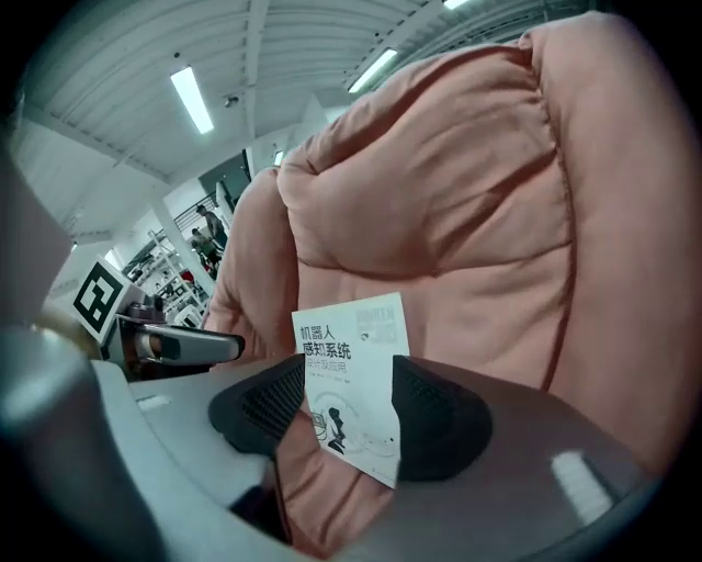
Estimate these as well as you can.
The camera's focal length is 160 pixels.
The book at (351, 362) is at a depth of 0.199 metres.
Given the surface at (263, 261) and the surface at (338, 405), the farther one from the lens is the surface at (263, 261).
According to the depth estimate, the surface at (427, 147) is 0.098 metres from the camera.
